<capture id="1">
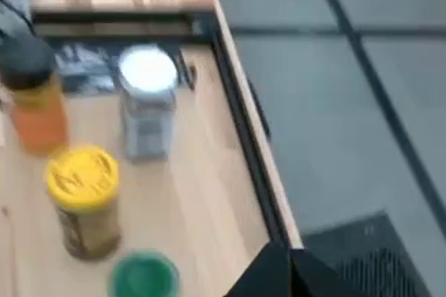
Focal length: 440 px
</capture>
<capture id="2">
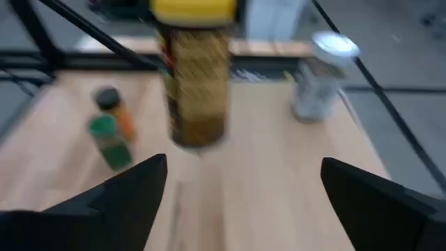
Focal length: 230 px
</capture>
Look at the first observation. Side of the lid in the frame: left.
